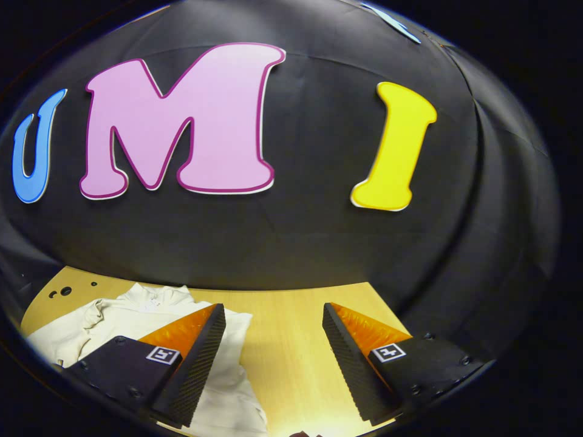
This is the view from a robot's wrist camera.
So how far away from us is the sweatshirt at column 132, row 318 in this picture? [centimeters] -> about 27.7 cm
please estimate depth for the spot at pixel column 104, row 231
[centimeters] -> about 26.8 cm
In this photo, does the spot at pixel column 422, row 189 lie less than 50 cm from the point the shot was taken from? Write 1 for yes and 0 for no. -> 1
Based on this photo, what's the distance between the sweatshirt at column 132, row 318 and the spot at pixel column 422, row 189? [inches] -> about 29.8 in
